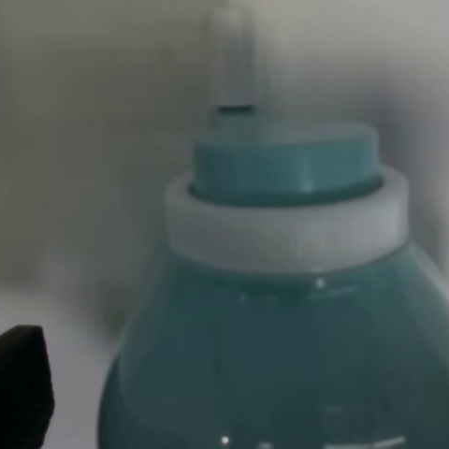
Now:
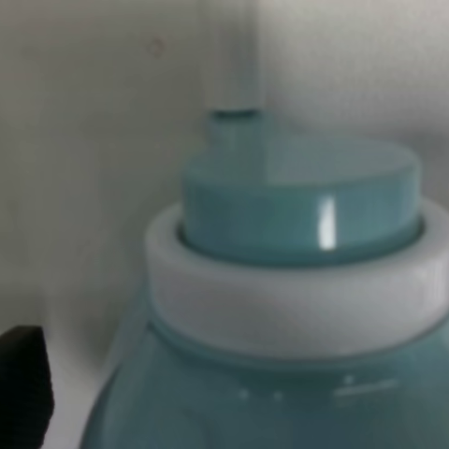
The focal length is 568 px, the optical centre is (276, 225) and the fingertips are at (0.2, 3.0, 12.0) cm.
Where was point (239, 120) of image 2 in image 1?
[239, 113]
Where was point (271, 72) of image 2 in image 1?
[266, 78]
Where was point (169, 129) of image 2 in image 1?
[181, 128]
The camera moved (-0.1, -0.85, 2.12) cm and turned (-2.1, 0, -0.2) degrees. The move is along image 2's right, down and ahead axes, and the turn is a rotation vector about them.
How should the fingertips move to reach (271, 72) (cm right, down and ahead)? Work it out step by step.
In image 1: (266, 78)
Lens distortion: small, but the point shifts too little to triangulate reliably
Depth ≈ 11.4 cm
Right of the camera = (x - centre x) · depth / focal length = (271 - 276) · 11.4 / 568 = -0.1 cm
Down from the camera = (y - centre y) · depth / focal length = (72 - 225) · 11.4 / 568 = -3.1 cm
From the fingertips = (right, down, depth) - fingertips = (-0.1, -3.1, 11.4) - (0.2, 3.0, 12.0) = (-0.3, -6.1, -0.6) cm
If I closed now, would that point be between the fingertips? no
